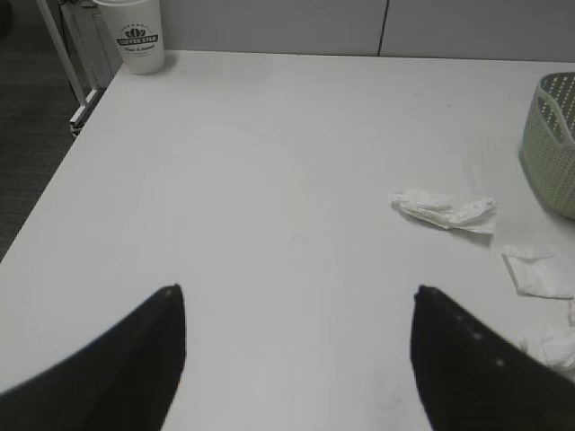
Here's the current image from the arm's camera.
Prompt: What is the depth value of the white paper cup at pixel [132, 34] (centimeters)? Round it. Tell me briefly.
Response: Around 59 cm.

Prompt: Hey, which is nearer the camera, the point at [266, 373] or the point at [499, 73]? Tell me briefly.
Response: The point at [266, 373] is closest.

